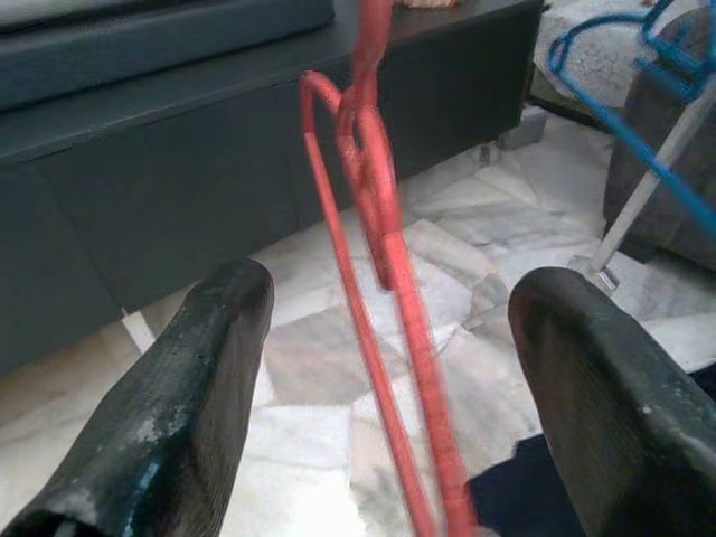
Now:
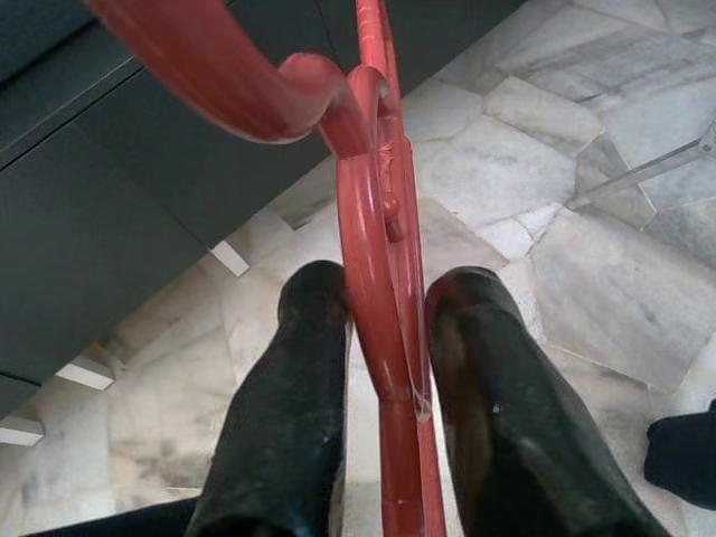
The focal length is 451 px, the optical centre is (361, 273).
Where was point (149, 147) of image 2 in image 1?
[103, 199]
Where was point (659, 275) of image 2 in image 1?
hidden
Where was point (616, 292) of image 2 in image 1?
[503, 404]
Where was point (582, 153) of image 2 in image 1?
[477, 286]
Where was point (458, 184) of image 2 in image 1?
[373, 296]
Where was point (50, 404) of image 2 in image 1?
out of view
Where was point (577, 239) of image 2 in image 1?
[472, 355]
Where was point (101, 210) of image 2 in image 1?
[32, 248]
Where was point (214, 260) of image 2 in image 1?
[122, 332]
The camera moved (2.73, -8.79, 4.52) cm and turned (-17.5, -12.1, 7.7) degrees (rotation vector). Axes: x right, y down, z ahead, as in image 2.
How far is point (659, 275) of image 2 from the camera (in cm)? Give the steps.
In image 1: hidden, so can't triangulate
Estimated depth ≈ 74.0 cm
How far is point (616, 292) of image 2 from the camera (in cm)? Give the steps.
In image 1: (503, 404)
Lens distortion: small
Corrected for the turn = (503, 404) rotated by (17.5, 12.1, -7.7) degrees = (618, 240)
Shift in y = 240 - 292 = -52 px
Pixels from centre = 240 - 273 = -33 px
Depth = (focal length · move down - pixels from centre · move ahead) / shift = (451 · (-8.79) - (-33) · 4.52) / (-52) = (-3964.29 - (-149.16)) / (-52) = -3815.13 / (-52) = 73.4 cm
